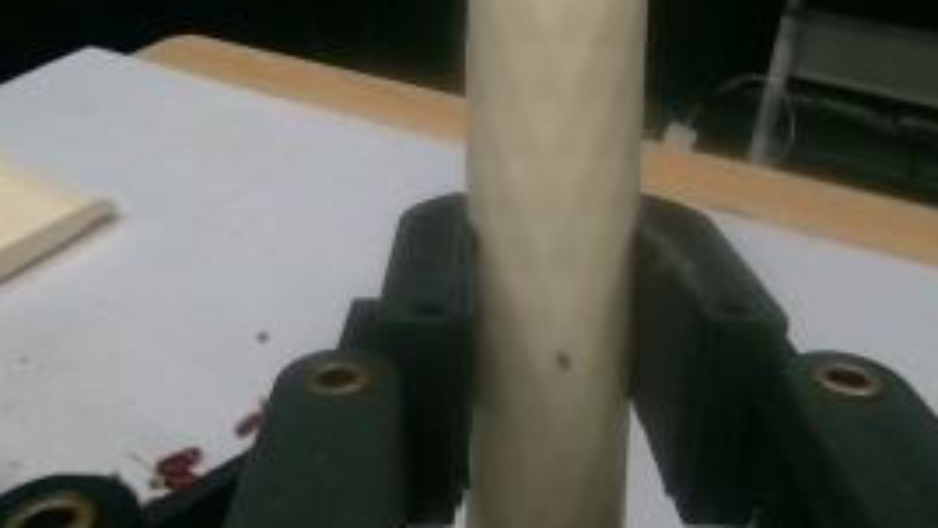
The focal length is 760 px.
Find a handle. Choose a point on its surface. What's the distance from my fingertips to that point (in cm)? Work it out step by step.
Where the fingertips would meet: at (545, 281), depth ≈ 11.2 cm
Handle: at (551, 222), depth ≈ 9.0 cm
Forward = object depth - fingertip depth = 9.0 - 11.2 = -2.2 cm
Right of the fingertips ≈ -0.1 cm
Down from the fingertips ≈ -0.8 cm
Distance = sqrt(forward^2 + right^2 + down^2) = sqrt((-2.2)^2 + (-0.1)^2 + (-0.8)^2) = 2.3 cm
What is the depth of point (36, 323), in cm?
37.2
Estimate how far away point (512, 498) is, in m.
0.094
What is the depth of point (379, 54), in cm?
178.9
